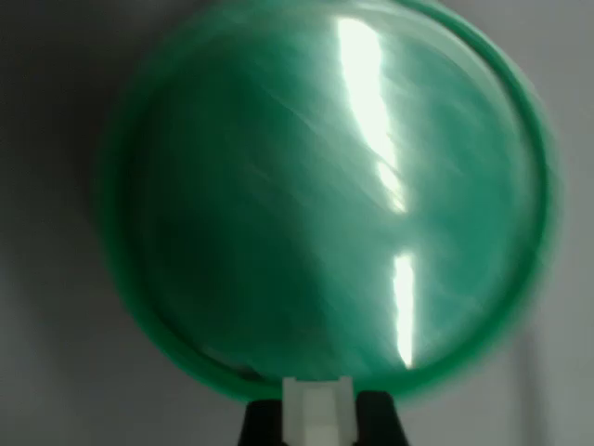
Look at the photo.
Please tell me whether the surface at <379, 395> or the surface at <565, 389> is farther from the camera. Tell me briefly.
The surface at <565, 389> lies farther out.
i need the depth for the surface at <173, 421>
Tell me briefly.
The camera is 141 millimeters from the surface at <173, 421>.
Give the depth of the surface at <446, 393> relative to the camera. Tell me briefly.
139 millimeters, roughly.
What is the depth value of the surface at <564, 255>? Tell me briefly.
Around 128 millimeters.
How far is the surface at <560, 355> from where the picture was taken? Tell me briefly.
About 135 millimeters.
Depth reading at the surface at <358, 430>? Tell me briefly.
That's 98 millimeters.
